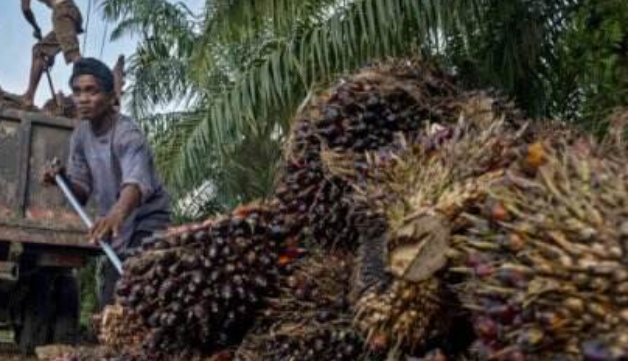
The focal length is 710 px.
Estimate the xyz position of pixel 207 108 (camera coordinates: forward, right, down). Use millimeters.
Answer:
(9113, -1370, -927)

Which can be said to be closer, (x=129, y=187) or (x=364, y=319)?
(x=364, y=319)

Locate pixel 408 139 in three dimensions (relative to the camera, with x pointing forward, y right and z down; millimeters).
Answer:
(1732, 225, -98)

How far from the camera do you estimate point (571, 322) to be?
1.04 meters

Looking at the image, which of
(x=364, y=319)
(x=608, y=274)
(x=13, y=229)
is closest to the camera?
(x=608, y=274)

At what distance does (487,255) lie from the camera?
1175 mm

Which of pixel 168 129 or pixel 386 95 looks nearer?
pixel 386 95

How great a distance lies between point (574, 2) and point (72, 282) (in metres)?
5.85

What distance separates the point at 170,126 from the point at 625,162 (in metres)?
11.7

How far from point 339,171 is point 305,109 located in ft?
1.27

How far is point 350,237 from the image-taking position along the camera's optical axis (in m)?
1.79

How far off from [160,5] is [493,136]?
12875mm

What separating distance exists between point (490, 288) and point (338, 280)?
63 centimetres

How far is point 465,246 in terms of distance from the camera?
1289 millimetres

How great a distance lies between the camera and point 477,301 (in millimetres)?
1178

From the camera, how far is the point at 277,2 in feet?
22.8

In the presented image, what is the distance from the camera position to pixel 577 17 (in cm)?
623

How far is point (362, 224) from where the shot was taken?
63.3 inches

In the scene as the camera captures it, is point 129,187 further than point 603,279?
Yes

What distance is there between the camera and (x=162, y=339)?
1933 mm

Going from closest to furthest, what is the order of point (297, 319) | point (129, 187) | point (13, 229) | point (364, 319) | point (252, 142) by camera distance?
point (364, 319)
point (297, 319)
point (129, 187)
point (13, 229)
point (252, 142)

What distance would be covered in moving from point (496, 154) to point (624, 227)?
0.44 meters

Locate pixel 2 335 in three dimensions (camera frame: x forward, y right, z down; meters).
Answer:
(11.11, -5.03, 2.49)
